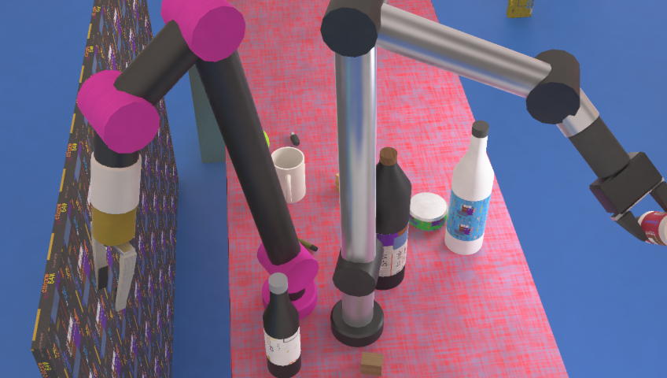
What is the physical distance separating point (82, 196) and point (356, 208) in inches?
19.79

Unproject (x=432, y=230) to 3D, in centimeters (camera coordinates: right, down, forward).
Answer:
(20.3, 8.4, 171.4)

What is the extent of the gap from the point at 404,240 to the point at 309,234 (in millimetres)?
251

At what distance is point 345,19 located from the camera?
41.35 inches

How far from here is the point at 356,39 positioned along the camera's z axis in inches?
42.04

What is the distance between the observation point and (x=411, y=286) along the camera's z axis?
1.614 metres

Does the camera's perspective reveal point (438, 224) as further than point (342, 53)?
Yes

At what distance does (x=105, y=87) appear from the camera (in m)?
1.084

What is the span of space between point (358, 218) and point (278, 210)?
140 millimetres

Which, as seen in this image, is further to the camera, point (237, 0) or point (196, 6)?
point (237, 0)

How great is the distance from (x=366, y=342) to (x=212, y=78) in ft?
1.986

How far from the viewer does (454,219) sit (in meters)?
1.621

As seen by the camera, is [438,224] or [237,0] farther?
[237,0]

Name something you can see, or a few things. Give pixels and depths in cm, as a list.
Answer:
- bottle (470, 195): 155.9 cm
- block (371, 364): 145.1 cm
- can (428, 211): 171.0 cm

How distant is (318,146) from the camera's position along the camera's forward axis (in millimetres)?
1910

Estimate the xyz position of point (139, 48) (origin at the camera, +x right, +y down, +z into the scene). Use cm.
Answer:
(-53.3, -38.6, 230.5)

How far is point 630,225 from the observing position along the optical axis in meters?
1.212

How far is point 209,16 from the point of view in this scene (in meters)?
1.042
